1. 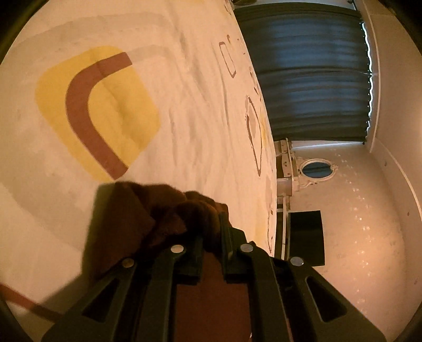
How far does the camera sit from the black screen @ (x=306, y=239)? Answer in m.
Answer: 1.74
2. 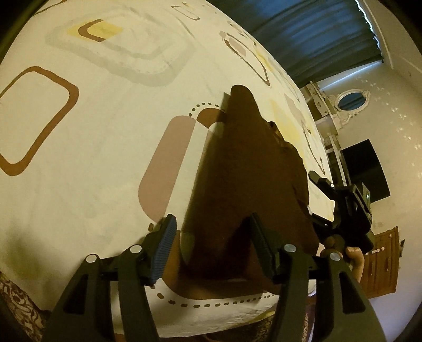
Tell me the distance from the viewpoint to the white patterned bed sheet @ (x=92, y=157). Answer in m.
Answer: 0.09
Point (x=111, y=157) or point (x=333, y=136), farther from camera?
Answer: point (x=333, y=136)
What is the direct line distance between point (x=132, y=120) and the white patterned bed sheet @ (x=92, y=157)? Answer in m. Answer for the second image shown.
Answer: 0.05
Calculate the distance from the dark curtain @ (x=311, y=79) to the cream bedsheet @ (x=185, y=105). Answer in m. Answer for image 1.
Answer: 2.95
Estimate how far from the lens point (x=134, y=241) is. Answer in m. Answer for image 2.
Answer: 0.10
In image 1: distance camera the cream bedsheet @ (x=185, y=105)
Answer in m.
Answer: 0.15
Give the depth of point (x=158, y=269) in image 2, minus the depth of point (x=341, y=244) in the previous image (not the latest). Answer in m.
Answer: -1.53
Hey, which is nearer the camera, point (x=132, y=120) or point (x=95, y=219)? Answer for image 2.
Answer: point (x=95, y=219)
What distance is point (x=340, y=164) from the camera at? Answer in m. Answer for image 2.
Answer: 1.51
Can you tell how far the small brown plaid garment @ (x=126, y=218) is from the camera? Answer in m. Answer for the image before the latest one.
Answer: 0.08
